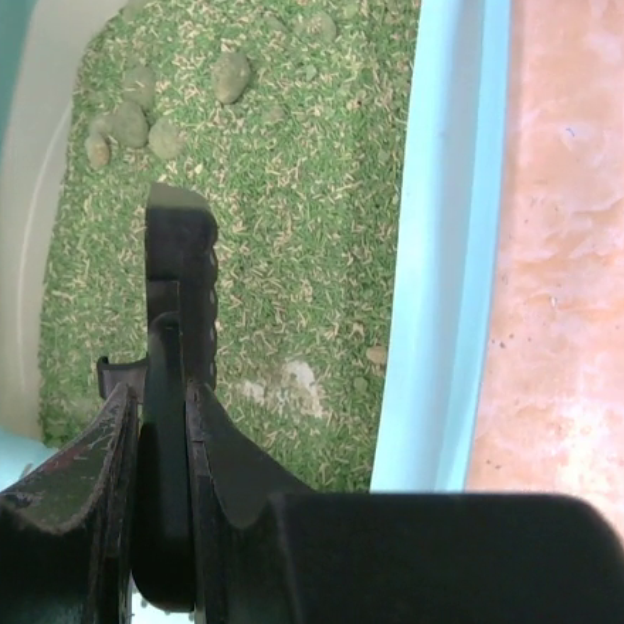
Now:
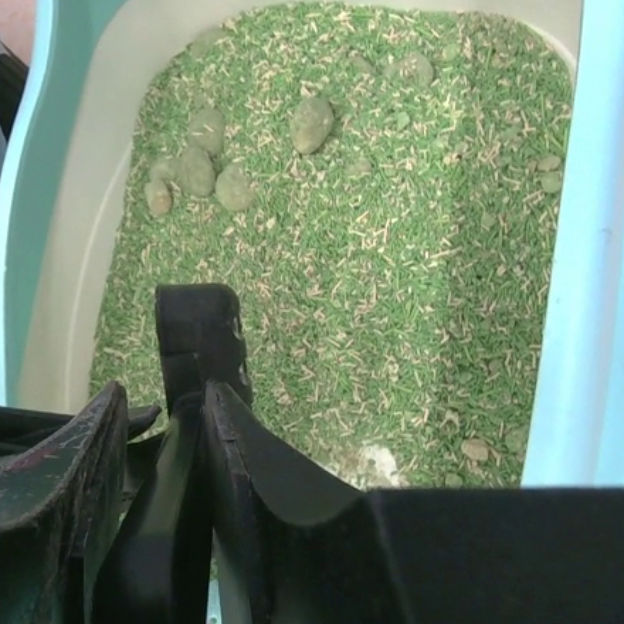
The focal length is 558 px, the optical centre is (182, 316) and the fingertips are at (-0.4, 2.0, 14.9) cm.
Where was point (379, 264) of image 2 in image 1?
[293, 199]
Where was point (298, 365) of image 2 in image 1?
[227, 295]
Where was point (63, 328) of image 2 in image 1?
[13, 273]
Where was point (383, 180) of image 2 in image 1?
[295, 125]
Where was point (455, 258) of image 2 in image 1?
[357, 191]
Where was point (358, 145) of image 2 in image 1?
[272, 95]
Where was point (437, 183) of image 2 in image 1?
[341, 126]
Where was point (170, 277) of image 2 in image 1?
[111, 223]
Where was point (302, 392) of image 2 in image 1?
[232, 318]
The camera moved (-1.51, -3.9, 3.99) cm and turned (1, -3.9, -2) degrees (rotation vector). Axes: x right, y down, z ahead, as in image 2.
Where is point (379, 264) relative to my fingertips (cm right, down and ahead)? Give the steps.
In image 1: (293, 199)
Lens distortion: small
With the camera's turn undone = (293, 199) rotated by (-1, 3.9, 2) degrees = (337, 212)
Shift in y = 212 - 264 = -52 px
Pixels from centre = 212 - 316 = -104 px
Depth = (focal length · move down - pixels from centre · move ahead) / shift = (558 · (-3.9) - (-104) · 3.99) / (-52) = (-2176.2 - (-414.96)) / (-52) = -1761.24 / (-52) = 33.9 cm
Right of the camera = (x - centre x) · depth / focal length = (379 - 182) · 33.9 / 558 = 12.0 cm
Down from the camera = (y - centre y) · depth / focal length = (264 - 316) · 33.9 / 558 = -3.2 cm
From the fingertips = (right, down, depth) - fingertips = (12.0, -3.2, 33.9) - (-0.4, 2.0, 14.9) = (12.4, -5.2, 19.0) cm
Between the fingers? no
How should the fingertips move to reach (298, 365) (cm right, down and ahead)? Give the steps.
In image 1: (227, 295)
Lens distortion: small
With the camera's turn undone = (227, 295) rotated by (-1, 3.9, 2) degrees = (266, 307)
Shift in y = 307 - 365 = -58 px
Pixels from centre = 307 - 316 = -9 px
Depth = (focal length · move down - pixels from centre · move ahead) / shift = (558 · (-3.9) - (-9) · 3.99) / (-58) = (-2176.2 - (-35.91)) / (-58) = -2140.29 / (-58) = 36.9 cm
Right of the camera = (x - centre x) · depth / focal length = (298 - 182) · 36.9 / 558 = 7.7 cm
Down from the camera = (y - centre y) · depth / focal length = (365 - 316) · 36.9 / 558 = 3.2 cm
From the fingertips = (right, down, depth) - fingertips = (7.7, 3.2, 36.9) - (-0.4, 2.0, 14.9) = (8.1, 1.2, 22.0) cm
Between the fingers? no
